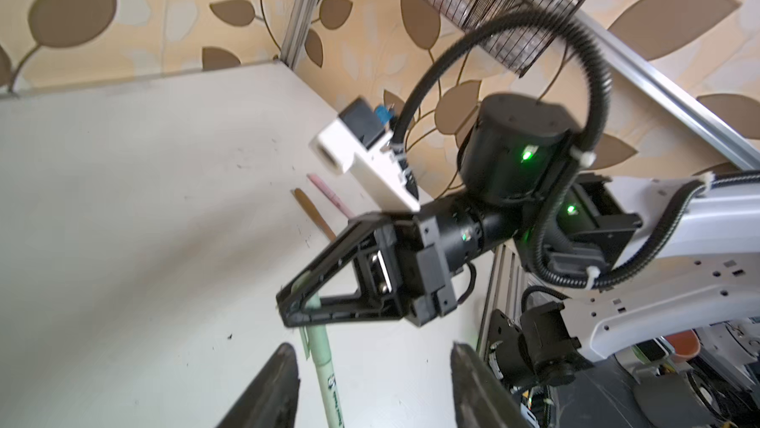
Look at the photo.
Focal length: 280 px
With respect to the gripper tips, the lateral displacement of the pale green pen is 4.3 cm left.
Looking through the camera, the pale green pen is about 19.3 cm away.
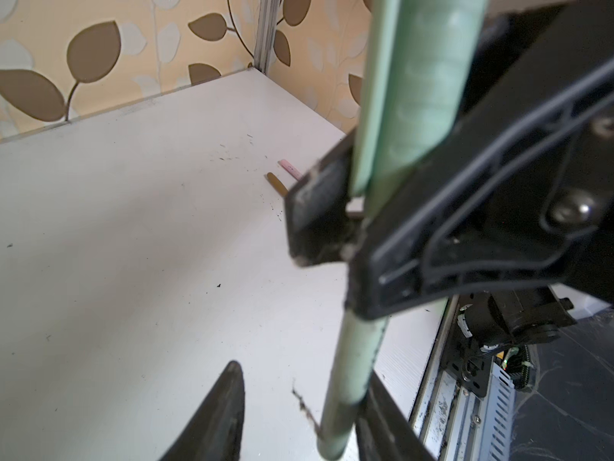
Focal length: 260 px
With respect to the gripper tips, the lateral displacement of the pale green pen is 2.0 cm right.
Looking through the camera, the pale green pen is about 4.2 cm away.
